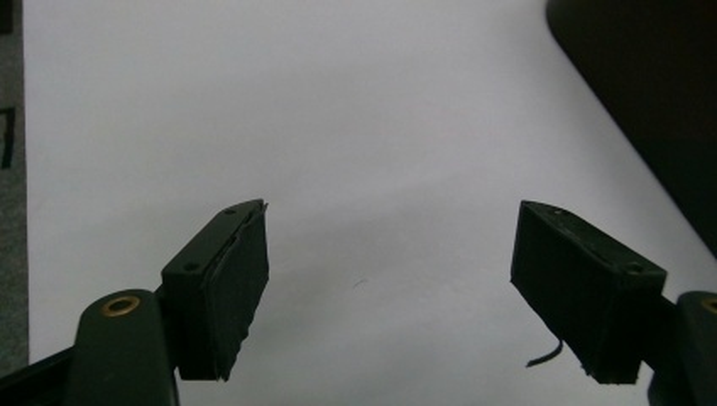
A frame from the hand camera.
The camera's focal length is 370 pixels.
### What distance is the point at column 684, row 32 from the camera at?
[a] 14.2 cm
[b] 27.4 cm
a

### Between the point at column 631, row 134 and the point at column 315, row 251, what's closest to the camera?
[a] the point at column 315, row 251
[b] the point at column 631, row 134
a

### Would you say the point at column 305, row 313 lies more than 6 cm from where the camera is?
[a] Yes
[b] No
a

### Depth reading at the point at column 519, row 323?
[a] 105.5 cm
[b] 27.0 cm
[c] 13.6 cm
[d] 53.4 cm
c

